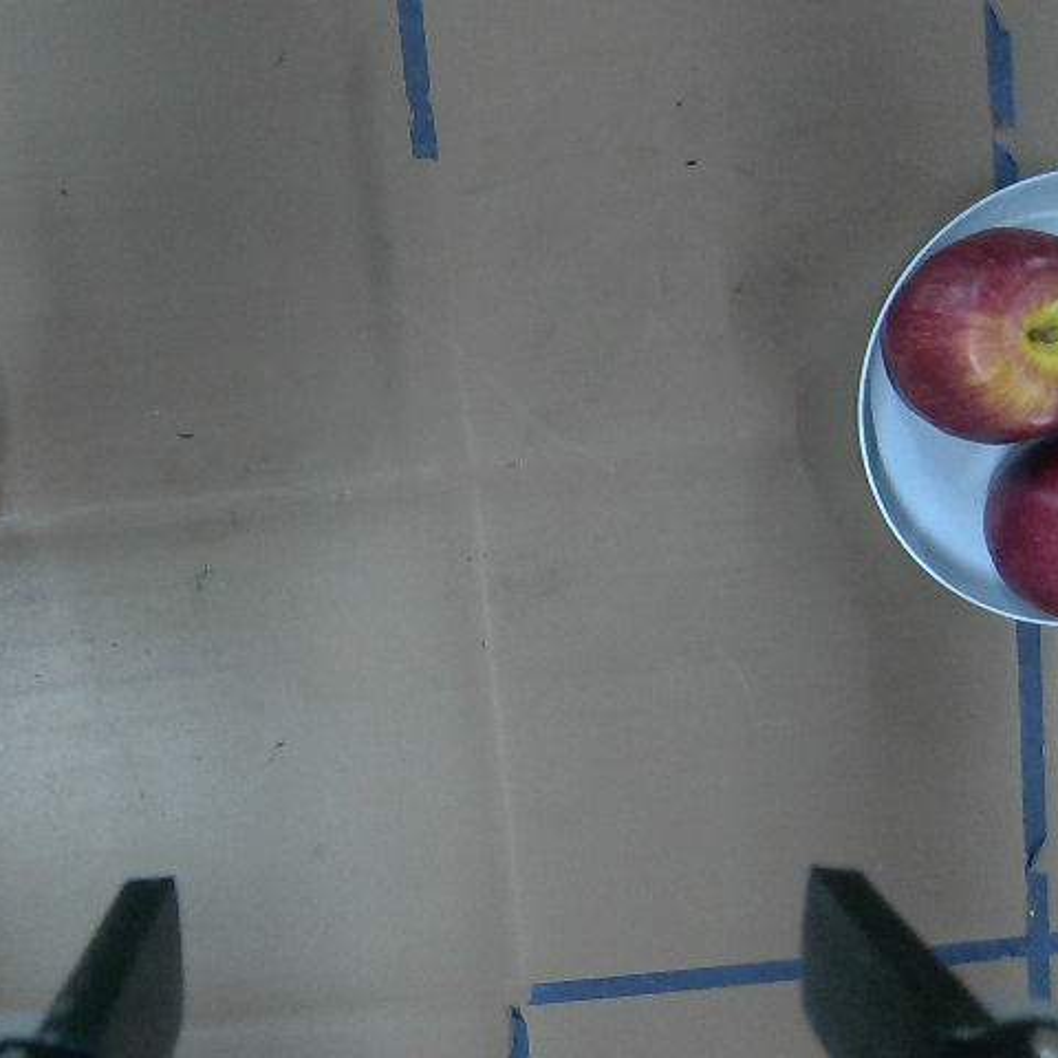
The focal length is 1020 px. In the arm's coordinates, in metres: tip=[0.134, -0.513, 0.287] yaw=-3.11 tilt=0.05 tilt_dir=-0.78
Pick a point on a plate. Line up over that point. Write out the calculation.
Plate: at (926, 474)
Where the gripper would land: (464, 626)
Offset right in the picture ≈ 0.192 m
Offset up in the picture ≈ 0.063 m
Picture right, in the arm's axes = (cos(yaw), sin(yaw)) = (cos(-3.11), sin(-3.11)) = (-1.000, -0.032)
Picture up, in the arm's axes = (-sin(yaw), cos(yaw)) = (0.032, -1.000)
Move = offset right × picture right + offset up × picture up = 0.192 × (-1.000, -0.032) + 0.063 × (0.032, -1.000) = (-0.190, -0.069) m
Goal = tip + move = (0.134, -0.513) + (-0.190, -0.069) = (-0.056, -0.582) m
Length of the move = √((-0.190)² + (-0.069)²) = 0.202 m
Lined up before moving (within 0.02 m)? 0.202 ≥ 0.02, so no
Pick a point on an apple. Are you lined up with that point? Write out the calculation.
Apple: at (995, 340)
Where the gripper would land: (464, 626)
Offset right in the picture ≈ 0.186 m
Offset up in the picture ≈ 0.110 m
Picture right, in the arm's axes = (cos(yaw), sin(yaw)) = (cos(-3.11), sin(-3.11)) = (-1.000, -0.032)
Picture up, in the arm's axes = (-sin(yaw), cos(yaw)) = (0.032, -1.000)
Move = offset right × picture right + offset up × picture up = 0.186 × (-1.000, -0.032) + 0.110 × (0.032, -1.000) = (-0.182, -0.116) m
Goal = tip + move = (0.134, -0.513) + (-0.182, -0.116) = (-0.048, -0.629) m
Length of the move = √((-0.182)² + (-0.116)²) = 0.216 m
Lined up (within 0.02 m)? 0.216 ≥ 0.02, so no
